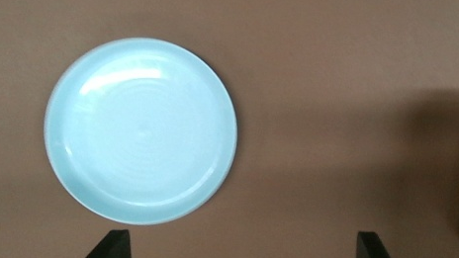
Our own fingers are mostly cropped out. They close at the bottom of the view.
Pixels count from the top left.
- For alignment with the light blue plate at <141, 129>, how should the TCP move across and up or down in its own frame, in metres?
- 0.119 metres to the left, then 0.021 metres up.
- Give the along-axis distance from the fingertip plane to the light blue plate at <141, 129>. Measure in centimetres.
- 23.1 centimetres.
